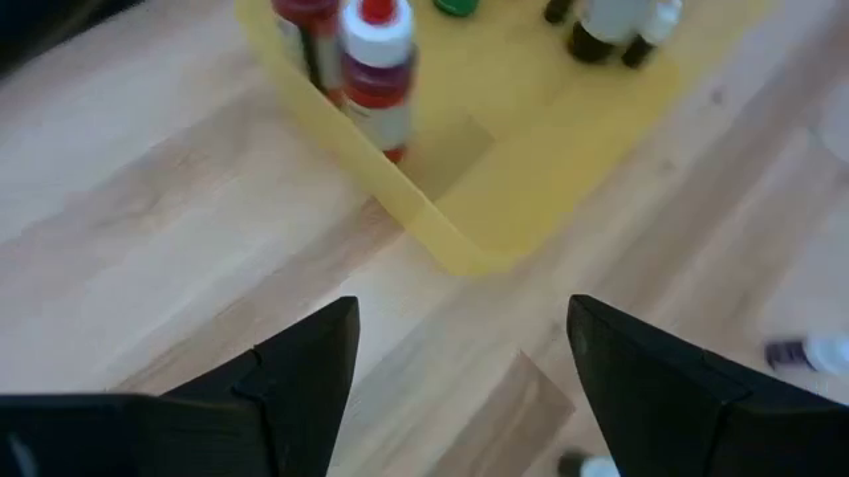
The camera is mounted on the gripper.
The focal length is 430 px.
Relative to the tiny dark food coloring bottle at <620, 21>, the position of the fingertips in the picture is lower.
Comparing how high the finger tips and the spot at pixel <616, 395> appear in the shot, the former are higher.
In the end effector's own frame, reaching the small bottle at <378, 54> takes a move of 29 millimeters to the left, 67 millimeters up and 84 millimeters forward.
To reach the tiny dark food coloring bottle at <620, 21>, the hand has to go right.
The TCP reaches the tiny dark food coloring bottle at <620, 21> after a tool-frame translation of 110 millimeters to the right, 95 millimeters up and 202 millimeters forward.
